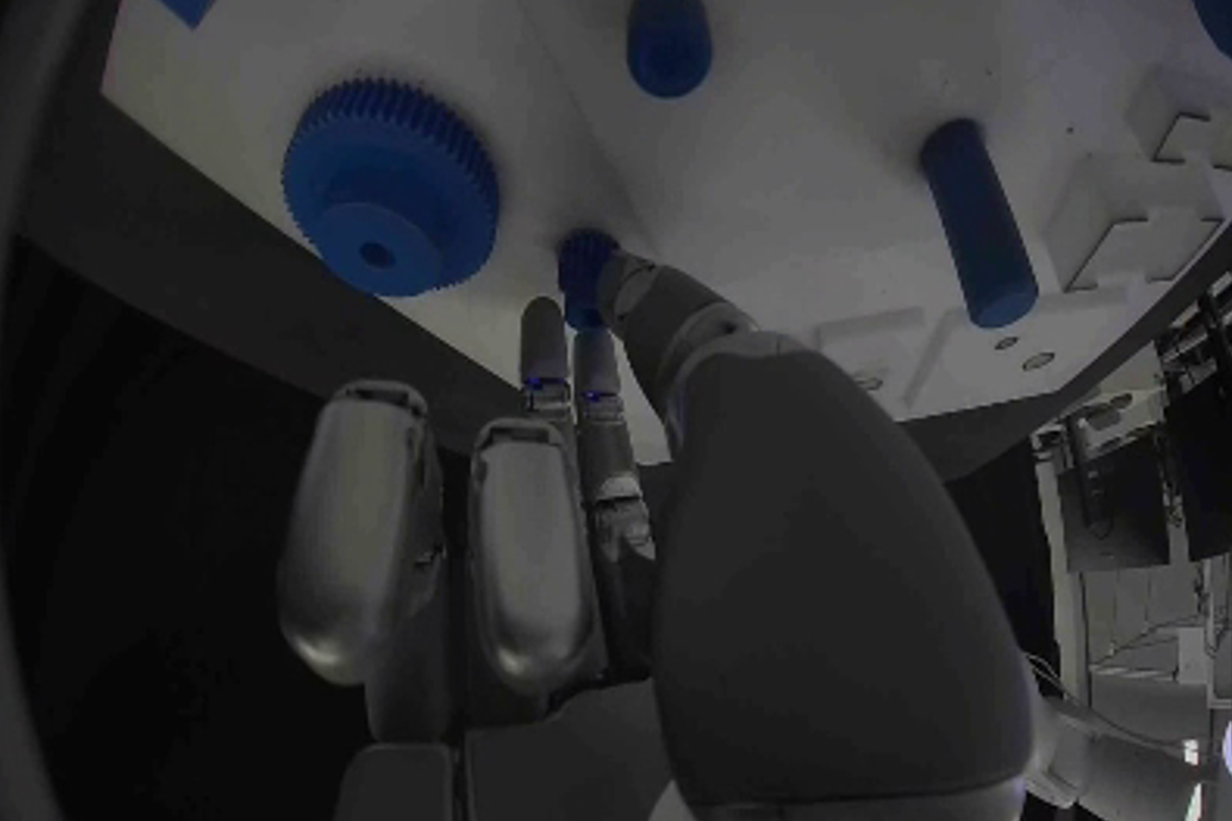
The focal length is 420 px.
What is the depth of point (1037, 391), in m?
0.268
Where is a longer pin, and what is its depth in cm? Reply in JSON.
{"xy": [980, 220], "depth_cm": 7.2}
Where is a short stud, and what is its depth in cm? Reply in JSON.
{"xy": [665, 32], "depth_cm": 5.0}
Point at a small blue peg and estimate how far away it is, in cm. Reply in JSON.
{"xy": [587, 263], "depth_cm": 12.3}
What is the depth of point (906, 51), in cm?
6.2
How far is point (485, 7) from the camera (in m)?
0.063
